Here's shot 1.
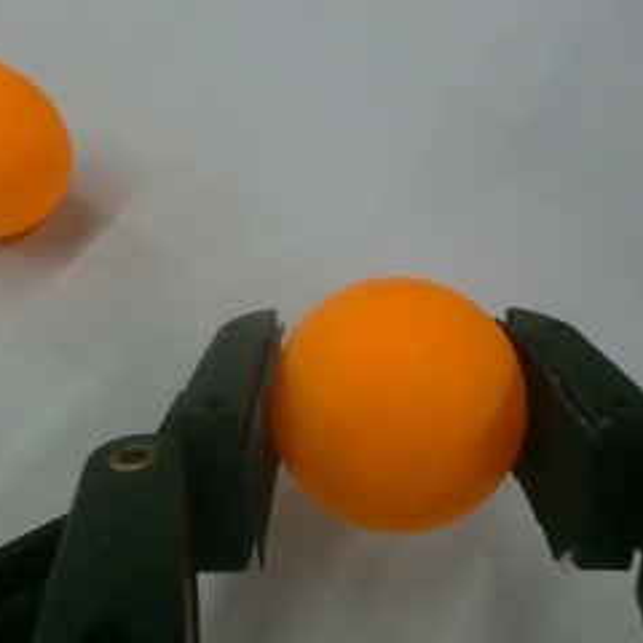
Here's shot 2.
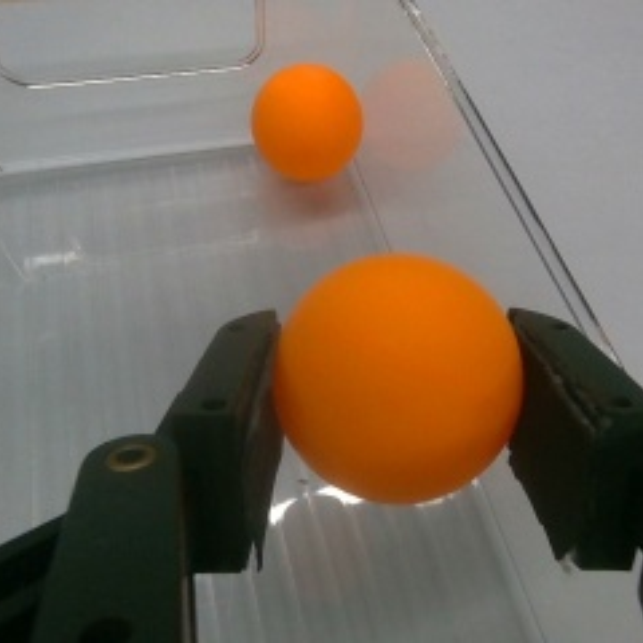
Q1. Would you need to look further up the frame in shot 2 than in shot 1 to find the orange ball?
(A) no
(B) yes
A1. B

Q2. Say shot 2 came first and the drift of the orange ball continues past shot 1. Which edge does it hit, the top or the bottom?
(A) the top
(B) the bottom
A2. B

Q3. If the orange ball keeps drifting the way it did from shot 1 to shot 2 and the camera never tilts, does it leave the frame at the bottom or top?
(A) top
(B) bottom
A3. A

